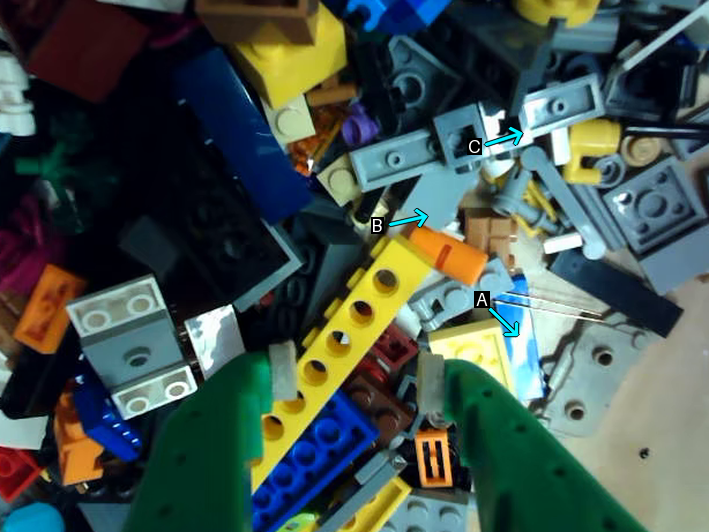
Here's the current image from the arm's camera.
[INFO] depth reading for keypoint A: 5.8 in.
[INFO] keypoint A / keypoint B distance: 2.3 in.
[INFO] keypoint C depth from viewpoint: 4.4 in.
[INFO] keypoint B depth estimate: 4.9 in.
